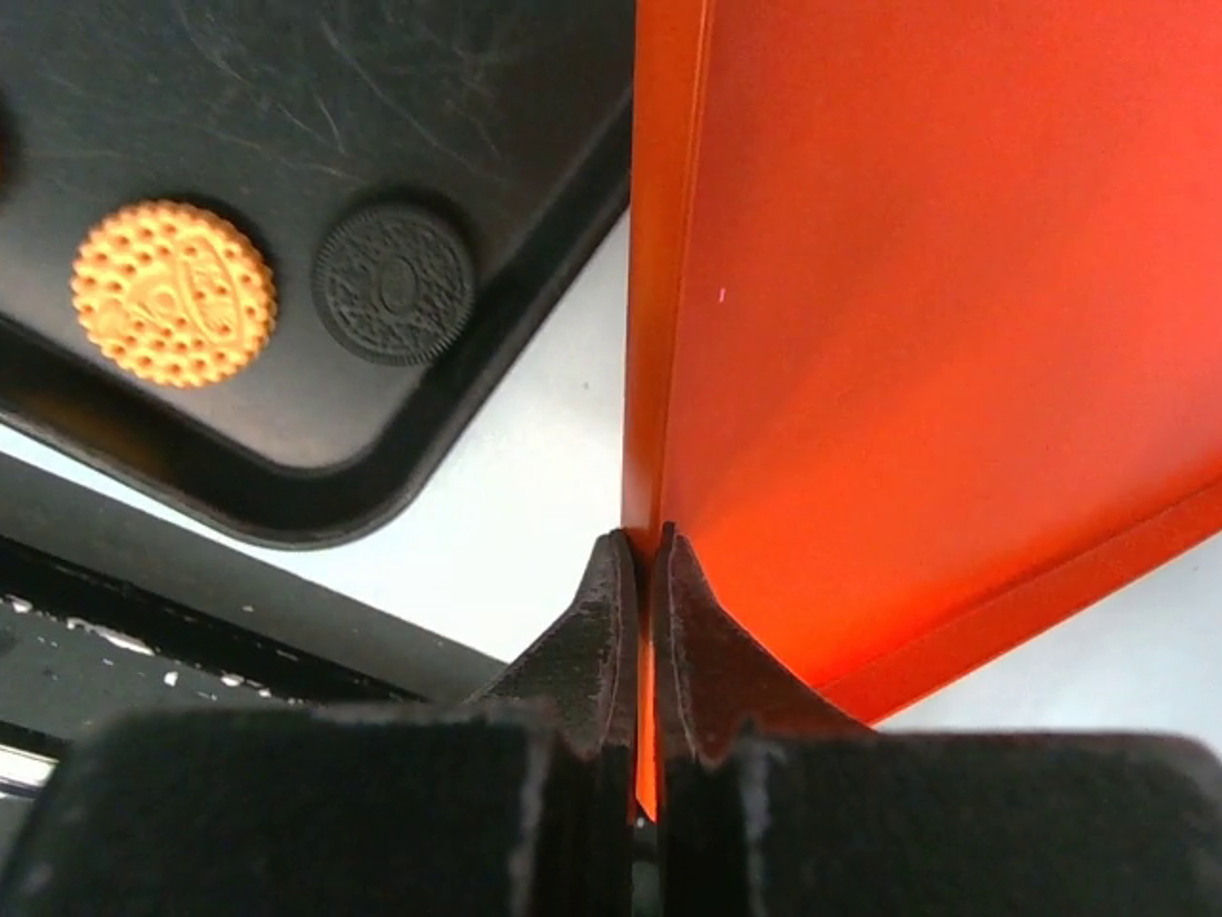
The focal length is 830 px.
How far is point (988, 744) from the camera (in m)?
0.033
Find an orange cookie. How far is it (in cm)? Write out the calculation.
Location: (174, 277)
Opposite edges: (111, 356), (238, 229)
Size in pixels = sqrt((238 - 111)^2 + (356 - 229)^2) = 180 px
Real size ≈ 4.8 cm
Depth = focal length * real size / size in pixels = 830 * 4.8 / 180 = 22.1 cm
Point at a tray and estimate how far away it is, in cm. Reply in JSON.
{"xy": [287, 113], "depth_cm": 21.9}
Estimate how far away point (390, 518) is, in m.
0.240
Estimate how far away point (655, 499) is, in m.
0.132
